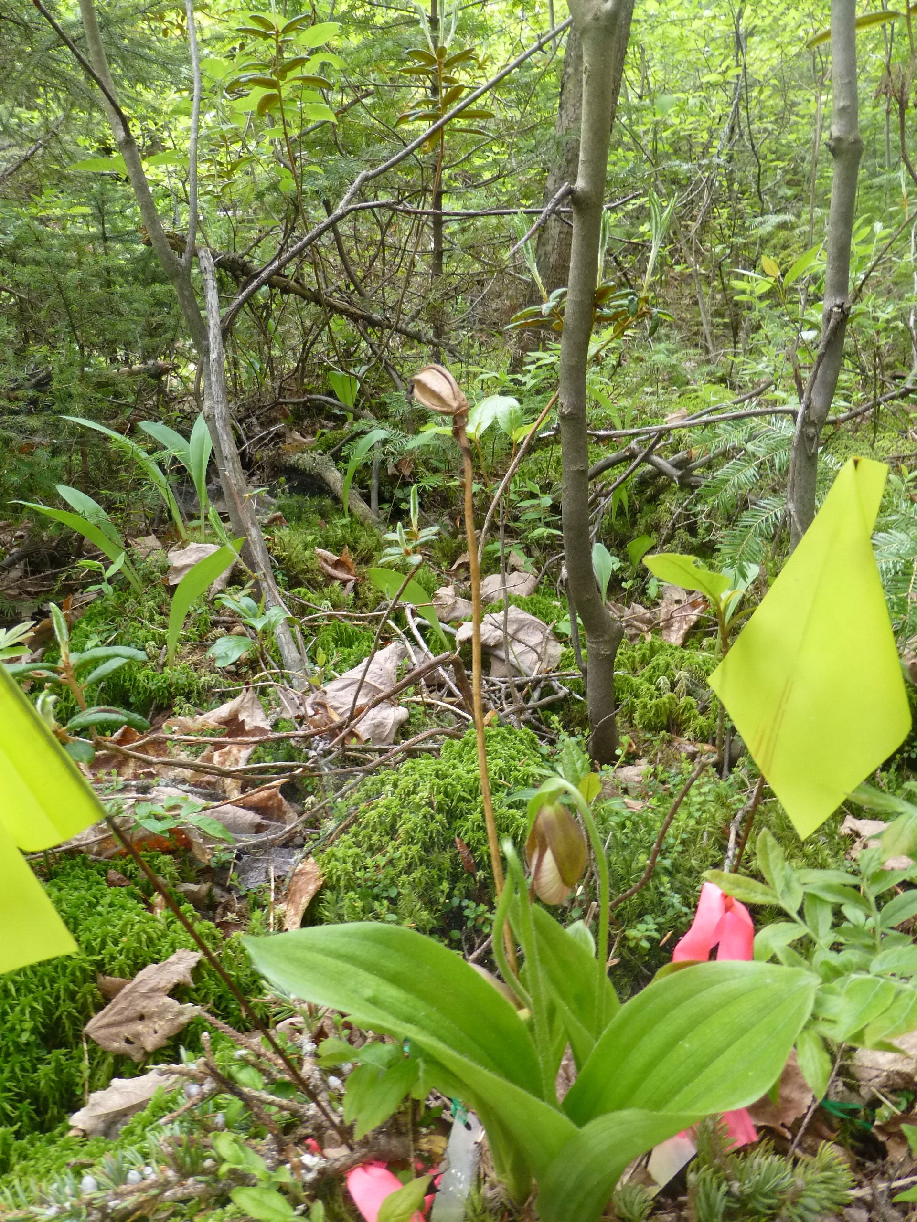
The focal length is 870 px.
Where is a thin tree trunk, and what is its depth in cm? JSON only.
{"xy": [234, 463], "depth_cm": 98.7}
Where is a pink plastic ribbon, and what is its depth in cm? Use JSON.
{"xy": [730, 943], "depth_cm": 43.7}
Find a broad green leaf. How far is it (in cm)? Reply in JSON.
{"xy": [429, 1020], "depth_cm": 36.9}
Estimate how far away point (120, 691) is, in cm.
89.3
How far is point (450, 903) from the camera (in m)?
0.605
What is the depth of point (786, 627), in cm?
34.7
